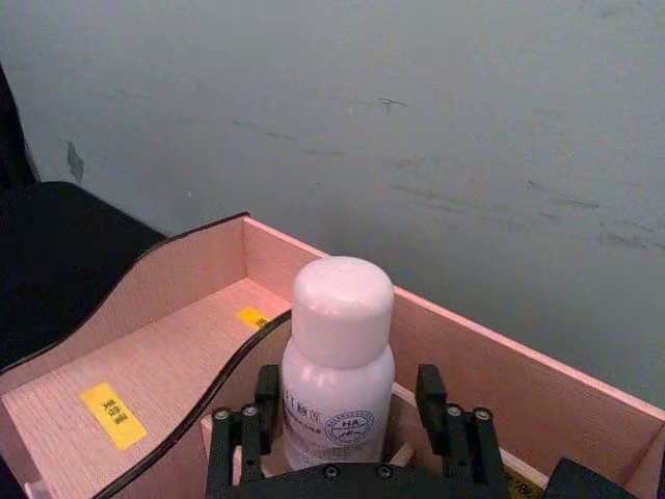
please estimate depth for the surface at <324, 103>
(in cm) Tell me briefly.
=> 32.7 cm or so.
What is the true 3D distance from the surface at <250, 102> to the surface at <460, 299> (cm)? Tell me briefly.
=> approx 25.5 cm
From the camera, how far is the surface at <250, 102> (cm)? Tell me briefly.
=> Around 37.8 cm.
Which is nearest the camera out of the surface at <460, 299> and the surface at <477, 350>? Answer in a sentence.
=> The surface at <477, 350> is closest.
Can you tell me whether the surface at <530, 350> or the surface at <562, 94> is closer to the camera? Tell me briefly.
=> The surface at <530, 350>, it seems.
Let me know the depth of the surface at <342, 439>. (in cm) Tell me briefly.
=> About 15.4 cm.
